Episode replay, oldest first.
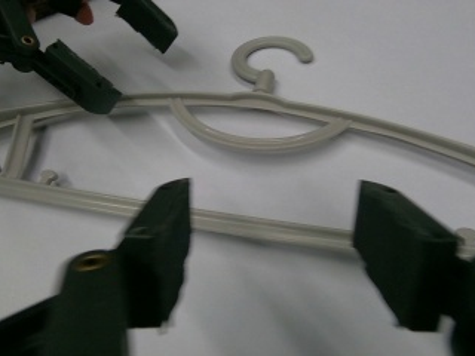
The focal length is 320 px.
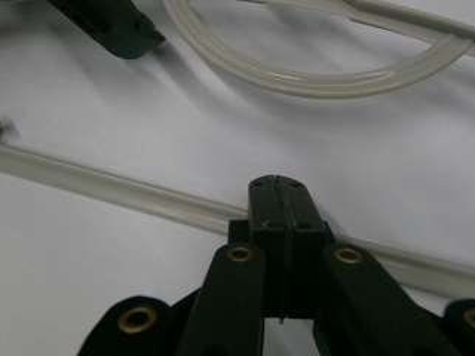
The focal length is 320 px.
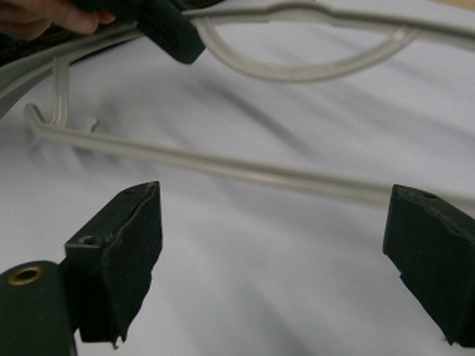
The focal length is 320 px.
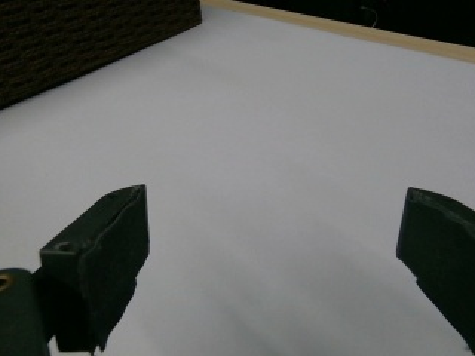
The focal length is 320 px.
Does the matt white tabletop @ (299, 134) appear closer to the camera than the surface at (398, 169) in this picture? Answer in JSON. {"result": false}
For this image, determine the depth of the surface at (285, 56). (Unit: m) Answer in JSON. {"result_m": 0.386}
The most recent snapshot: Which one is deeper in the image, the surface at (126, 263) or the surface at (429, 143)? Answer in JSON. {"result": "surface at (429, 143)"}
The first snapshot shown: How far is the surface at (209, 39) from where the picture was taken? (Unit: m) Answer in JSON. {"result_m": 0.294}
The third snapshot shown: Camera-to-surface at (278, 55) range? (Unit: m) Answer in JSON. {"result_m": 0.316}
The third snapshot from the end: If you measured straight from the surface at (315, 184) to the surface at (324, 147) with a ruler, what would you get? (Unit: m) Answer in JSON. {"result_m": 0.017}
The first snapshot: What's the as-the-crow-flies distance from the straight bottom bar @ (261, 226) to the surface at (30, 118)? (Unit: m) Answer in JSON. {"result_m": 0.187}
